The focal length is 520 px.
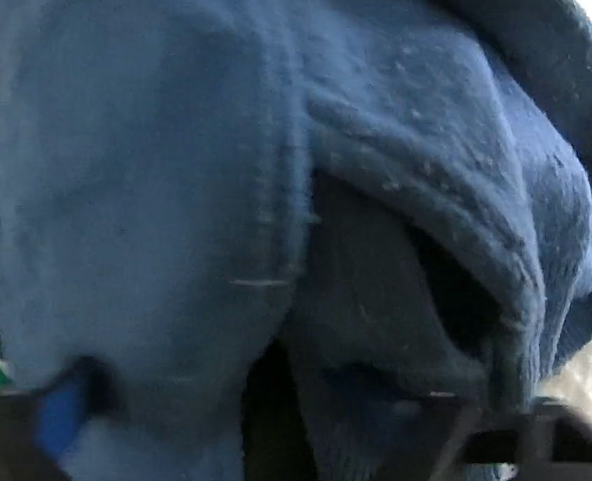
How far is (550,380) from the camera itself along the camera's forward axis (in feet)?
0.65

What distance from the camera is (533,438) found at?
8.3cm

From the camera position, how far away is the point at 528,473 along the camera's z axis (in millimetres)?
68

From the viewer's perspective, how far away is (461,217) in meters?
0.10

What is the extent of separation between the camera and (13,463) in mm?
66

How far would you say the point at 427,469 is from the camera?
0.07m

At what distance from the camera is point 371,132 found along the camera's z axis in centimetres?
10.3

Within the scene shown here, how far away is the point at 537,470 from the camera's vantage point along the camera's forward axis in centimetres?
6.9

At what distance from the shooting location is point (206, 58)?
0.334ft
